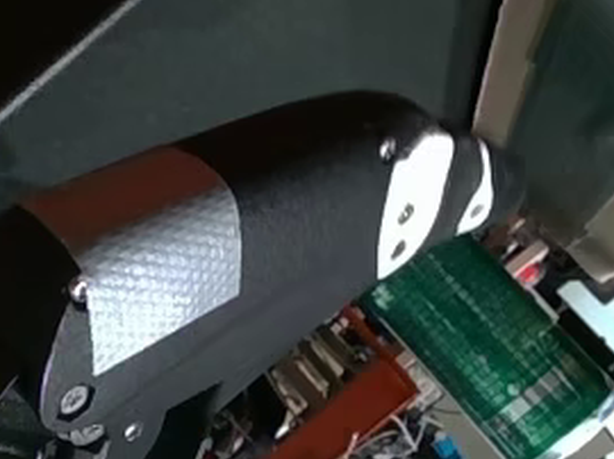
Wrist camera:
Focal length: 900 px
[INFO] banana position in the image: Not in view
[INFO] the can near (508,360) ↔ the surface at (153,98) distance: 216 mm
